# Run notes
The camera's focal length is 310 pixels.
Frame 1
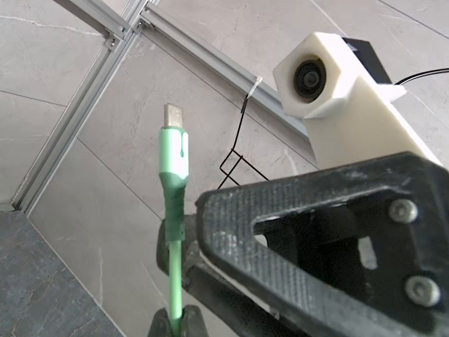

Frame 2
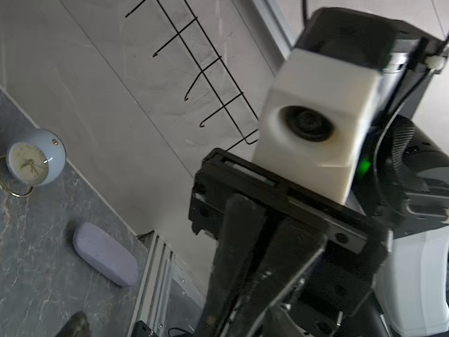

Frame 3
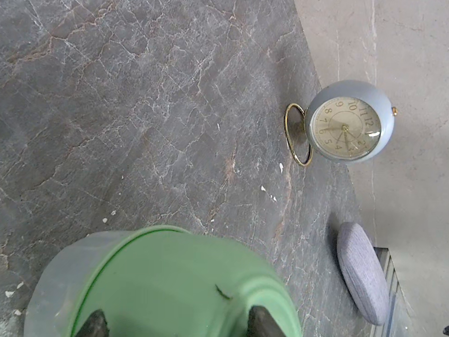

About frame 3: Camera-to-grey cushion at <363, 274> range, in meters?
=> 0.437 meters
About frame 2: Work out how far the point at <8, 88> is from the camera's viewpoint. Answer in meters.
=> 0.585 meters
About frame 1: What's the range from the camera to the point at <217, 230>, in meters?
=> 0.081 meters
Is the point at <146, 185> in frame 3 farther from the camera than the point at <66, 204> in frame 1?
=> no
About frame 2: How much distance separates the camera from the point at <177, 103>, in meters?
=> 0.607 meters
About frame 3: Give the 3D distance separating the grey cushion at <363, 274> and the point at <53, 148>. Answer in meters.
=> 0.410 meters
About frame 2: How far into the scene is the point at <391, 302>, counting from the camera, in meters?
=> 0.343 meters
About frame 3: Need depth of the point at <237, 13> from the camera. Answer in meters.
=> 0.323 meters
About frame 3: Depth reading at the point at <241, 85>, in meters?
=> 0.315 meters
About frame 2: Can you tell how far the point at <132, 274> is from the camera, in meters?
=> 0.593 meters
